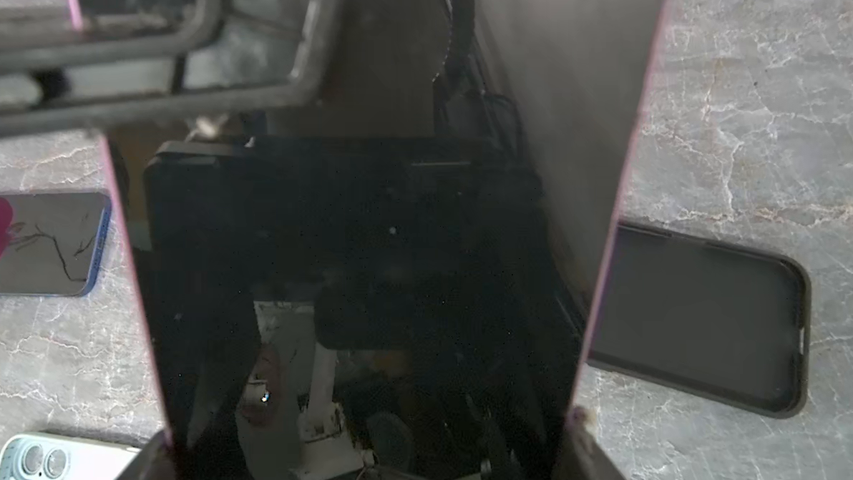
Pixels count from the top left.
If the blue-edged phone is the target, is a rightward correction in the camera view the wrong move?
yes
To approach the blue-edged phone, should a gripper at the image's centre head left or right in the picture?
left
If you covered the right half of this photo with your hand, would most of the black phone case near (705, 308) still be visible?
no
